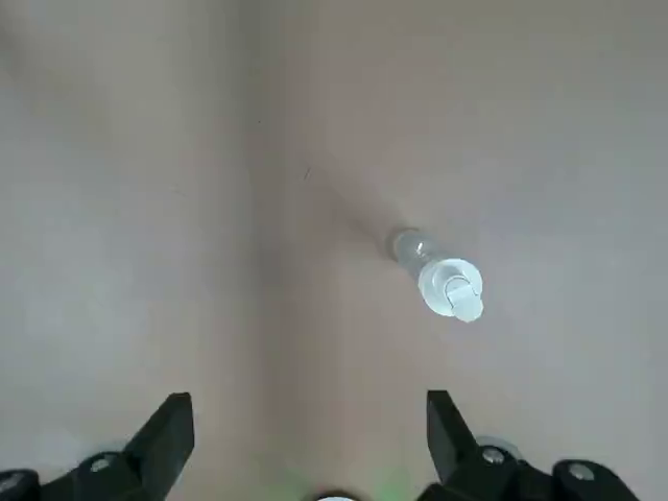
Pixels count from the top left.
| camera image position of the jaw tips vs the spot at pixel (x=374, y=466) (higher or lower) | Higher. |
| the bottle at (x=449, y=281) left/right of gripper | Right. |
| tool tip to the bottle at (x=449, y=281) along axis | 0.222 metres. |
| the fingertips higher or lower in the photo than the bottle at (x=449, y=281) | Lower. |
